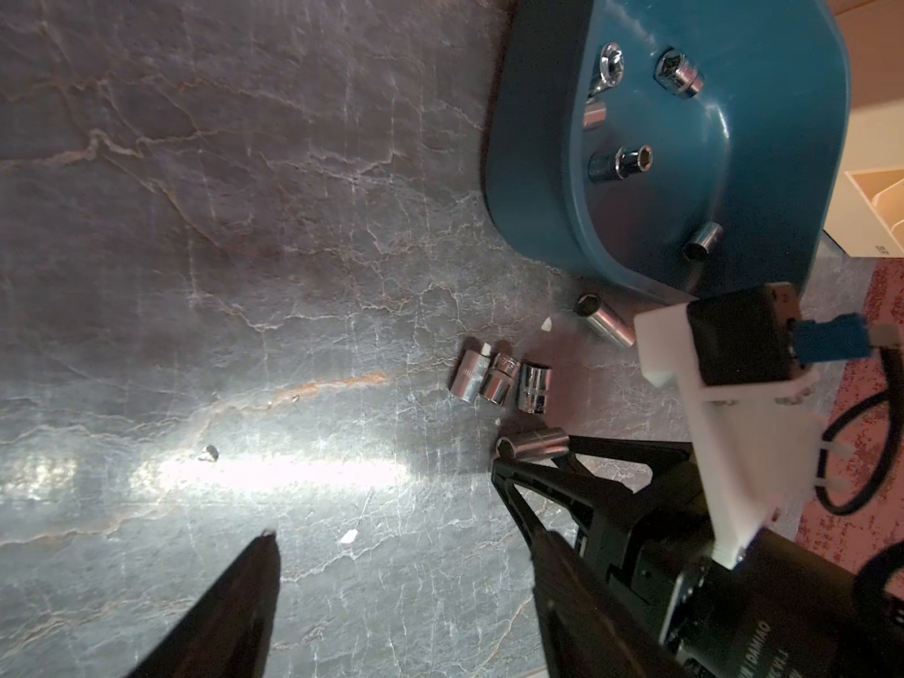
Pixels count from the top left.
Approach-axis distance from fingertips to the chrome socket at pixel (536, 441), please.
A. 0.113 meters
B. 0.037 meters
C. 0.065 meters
A
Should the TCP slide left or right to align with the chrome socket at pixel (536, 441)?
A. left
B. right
B
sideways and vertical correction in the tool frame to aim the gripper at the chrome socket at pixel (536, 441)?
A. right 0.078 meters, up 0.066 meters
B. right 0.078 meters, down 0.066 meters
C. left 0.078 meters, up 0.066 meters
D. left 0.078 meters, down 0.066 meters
B
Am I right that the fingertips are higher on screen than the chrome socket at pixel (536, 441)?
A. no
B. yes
A
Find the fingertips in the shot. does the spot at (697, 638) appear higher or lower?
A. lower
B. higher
A
